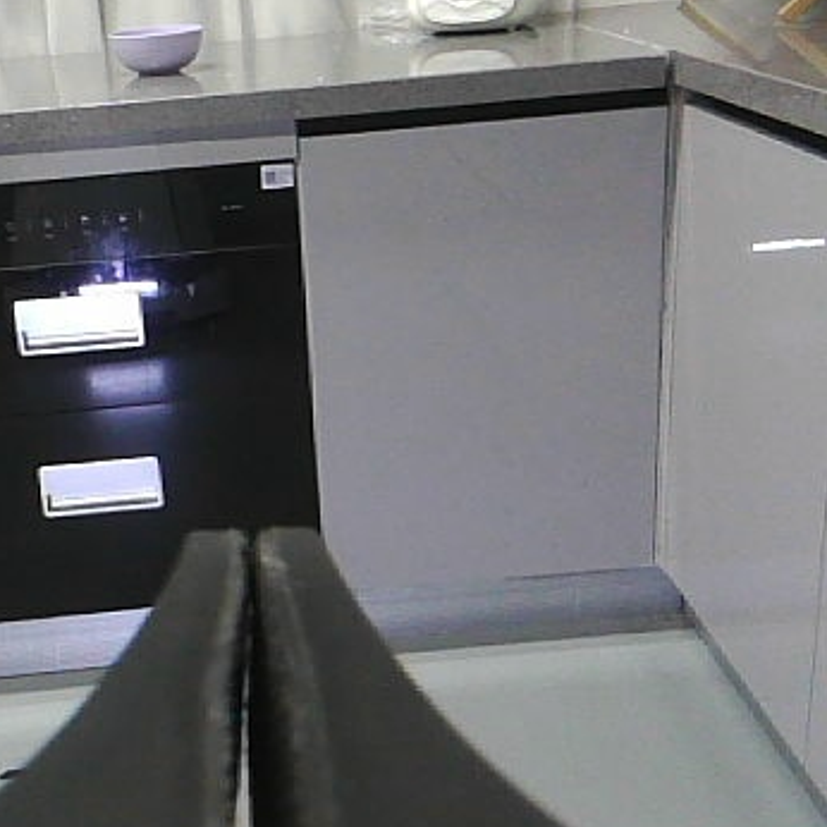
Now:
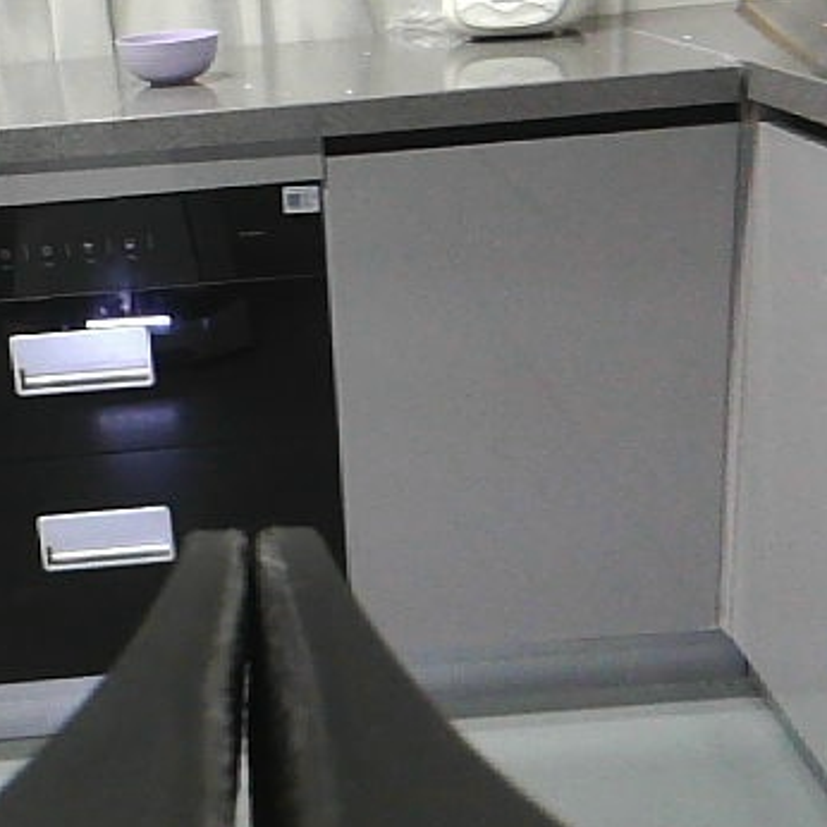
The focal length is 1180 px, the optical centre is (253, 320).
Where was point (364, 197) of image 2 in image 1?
[334, 173]
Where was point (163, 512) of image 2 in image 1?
[152, 462]
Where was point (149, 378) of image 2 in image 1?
[139, 339]
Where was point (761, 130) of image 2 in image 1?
[686, 112]
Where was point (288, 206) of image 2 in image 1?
[265, 182]
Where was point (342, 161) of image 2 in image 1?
[314, 141]
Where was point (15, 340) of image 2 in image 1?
[19, 305]
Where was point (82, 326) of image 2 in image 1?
[78, 292]
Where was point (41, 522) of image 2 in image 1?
[42, 472]
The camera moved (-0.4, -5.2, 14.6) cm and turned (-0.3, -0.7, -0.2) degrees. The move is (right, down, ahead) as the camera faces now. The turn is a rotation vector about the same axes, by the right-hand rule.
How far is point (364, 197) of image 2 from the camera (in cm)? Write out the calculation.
In image 1: (334, 173)
Lens distortion: small
With the camera's turn undone = (334, 173) rotated by (0.3, 0.7, 0.2) degrees = (349, 167)
Parallax in y = 167 − 197 = -30 px
Pixels from centre = 167 − 320 = -153 px
Depth = (focal length × move down − pixels from centre × move ahead) ÷ parallax = (1180 × (-5.2) − (-153) × 14.6) ÷ (-30) = (-6136 − (-2233.8)) ÷ (-30) = -3902.2 ÷ (-30) = 130.1 cm
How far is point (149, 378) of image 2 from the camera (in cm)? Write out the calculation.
In image 1: (139, 339)
Lens distortion: small
With the camera's turn undone = (139, 339) rotated by (0.3, 0.7, 0.2) degrees = (153, 332)
Parallax in y = 332 − 378 = -46 px
Pixels from centre = 332 − 320 = 12 px
Depth = (focal length × move down − pixels from centre × move ahead) ÷ parallax = (1180 × (-5.2) − 12 × 14.6) ÷ (-46) = (-6136 − 175.2) ÷ (-46) = -6311.2 ÷ (-46) = 137.2 cm
